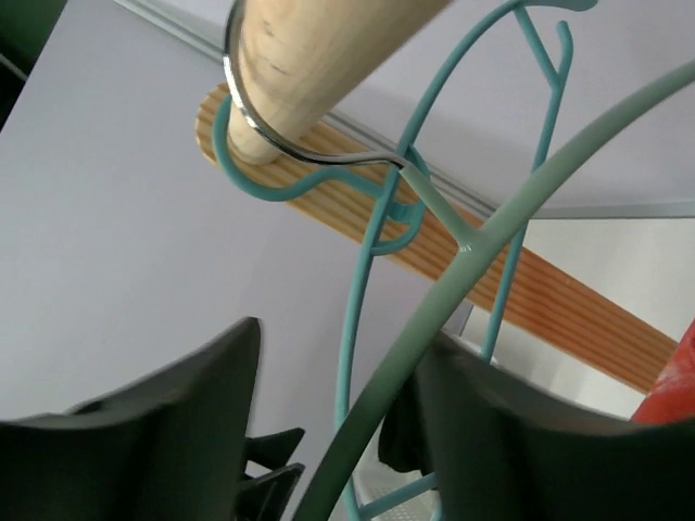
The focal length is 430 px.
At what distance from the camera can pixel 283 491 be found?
50.7cm

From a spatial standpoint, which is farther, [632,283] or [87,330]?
[87,330]

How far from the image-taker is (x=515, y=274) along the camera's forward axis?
10.47 inches

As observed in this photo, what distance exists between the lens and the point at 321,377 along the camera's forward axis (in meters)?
0.907

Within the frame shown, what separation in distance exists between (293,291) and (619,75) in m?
0.637

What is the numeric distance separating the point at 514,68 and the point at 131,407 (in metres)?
0.537

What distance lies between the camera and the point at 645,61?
1.292 feet

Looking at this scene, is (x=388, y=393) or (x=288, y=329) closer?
(x=388, y=393)

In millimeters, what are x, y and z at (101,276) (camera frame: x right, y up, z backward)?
(-444, -22, -762)

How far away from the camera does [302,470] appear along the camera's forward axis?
514 mm

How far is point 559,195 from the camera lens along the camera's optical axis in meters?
0.756

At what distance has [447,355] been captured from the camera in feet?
0.339

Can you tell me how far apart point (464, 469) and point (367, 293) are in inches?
32.77

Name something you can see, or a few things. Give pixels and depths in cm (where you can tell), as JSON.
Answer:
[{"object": "pale green hanger", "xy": [478, 262]}, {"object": "teal hanger", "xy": [375, 217]}, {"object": "rail", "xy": [316, 55], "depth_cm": 7.0}]

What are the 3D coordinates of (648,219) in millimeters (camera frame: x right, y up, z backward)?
(450, 66, -628)

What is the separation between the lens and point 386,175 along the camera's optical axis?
225 millimetres

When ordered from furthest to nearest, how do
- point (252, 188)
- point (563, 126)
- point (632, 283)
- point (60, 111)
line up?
point (60, 111), point (632, 283), point (563, 126), point (252, 188)

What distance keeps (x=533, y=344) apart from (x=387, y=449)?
13.02 inches
